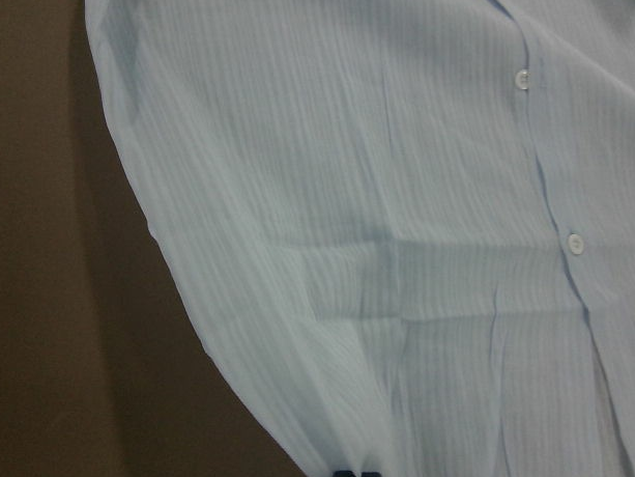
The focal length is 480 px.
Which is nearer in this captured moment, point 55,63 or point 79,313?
point 79,313

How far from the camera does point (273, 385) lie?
0.180 metres

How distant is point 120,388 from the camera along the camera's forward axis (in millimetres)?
223

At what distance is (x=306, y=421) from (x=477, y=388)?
124 mm

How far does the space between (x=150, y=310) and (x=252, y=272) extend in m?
0.060

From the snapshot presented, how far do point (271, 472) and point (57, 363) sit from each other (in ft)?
0.364

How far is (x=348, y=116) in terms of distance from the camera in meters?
0.279

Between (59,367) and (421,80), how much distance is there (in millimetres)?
250

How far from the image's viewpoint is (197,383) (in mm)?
230

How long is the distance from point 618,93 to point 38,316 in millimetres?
374

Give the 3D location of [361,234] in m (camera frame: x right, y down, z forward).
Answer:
(0.024, -0.002, 0.263)

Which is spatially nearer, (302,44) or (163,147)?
(163,147)

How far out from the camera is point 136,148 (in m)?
0.244

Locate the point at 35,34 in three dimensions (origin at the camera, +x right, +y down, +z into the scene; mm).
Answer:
(-149, -108, 256)

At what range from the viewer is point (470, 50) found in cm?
30.5

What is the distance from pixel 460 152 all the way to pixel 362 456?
0.191 m

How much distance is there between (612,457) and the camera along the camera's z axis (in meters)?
0.262

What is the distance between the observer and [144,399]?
22.4 centimetres

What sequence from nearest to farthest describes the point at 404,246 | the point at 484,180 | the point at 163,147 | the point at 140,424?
the point at 140,424
the point at 163,147
the point at 404,246
the point at 484,180

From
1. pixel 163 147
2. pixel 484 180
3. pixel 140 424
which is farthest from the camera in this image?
pixel 484 180

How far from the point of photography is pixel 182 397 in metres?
0.227

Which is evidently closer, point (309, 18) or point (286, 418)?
point (286, 418)

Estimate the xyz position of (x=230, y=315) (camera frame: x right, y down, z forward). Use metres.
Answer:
(-0.036, 0.032, 0.198)
